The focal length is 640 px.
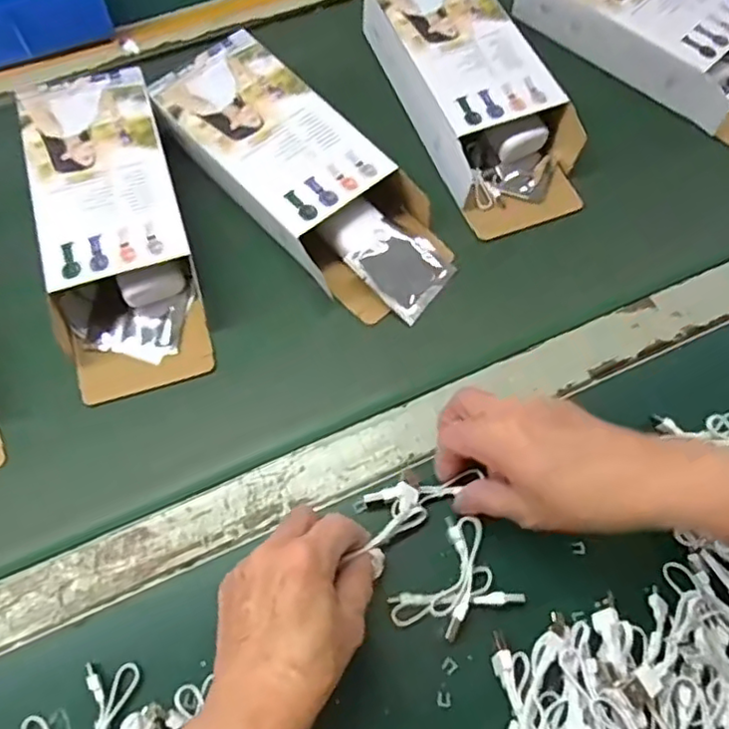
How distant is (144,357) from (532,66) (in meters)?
0.375

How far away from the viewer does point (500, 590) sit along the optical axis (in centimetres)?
38.2

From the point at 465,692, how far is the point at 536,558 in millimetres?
90

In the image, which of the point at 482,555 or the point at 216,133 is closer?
the point at 482,555

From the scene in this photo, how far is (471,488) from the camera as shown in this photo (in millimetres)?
390

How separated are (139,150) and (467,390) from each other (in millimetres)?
299

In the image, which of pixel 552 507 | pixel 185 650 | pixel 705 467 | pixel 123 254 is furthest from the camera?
pixel 123 254

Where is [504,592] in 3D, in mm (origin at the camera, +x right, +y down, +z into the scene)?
(84, 136, 382)

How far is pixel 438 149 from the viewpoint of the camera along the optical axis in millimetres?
521

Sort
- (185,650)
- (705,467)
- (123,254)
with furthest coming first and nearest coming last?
(123,254)
(185,650)
(705,467)

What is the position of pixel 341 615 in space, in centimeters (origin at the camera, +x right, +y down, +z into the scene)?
(-1.2, 12.6, 31.9)

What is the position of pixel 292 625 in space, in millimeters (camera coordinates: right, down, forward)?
(-34, 125, 305)

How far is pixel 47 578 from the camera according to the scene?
394 millimetres

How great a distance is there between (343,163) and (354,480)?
230 mm

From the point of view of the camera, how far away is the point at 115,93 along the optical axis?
0.495 m

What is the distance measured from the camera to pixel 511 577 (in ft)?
1.276

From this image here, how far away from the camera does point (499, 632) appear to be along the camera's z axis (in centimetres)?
37.2

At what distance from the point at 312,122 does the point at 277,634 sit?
0.360 m

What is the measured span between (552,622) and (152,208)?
1.238 feet

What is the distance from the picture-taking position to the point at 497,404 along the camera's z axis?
370 millimetres

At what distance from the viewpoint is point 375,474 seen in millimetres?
424

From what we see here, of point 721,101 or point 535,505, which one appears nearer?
point 535,505

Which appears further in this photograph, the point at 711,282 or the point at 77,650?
the point at 711,282
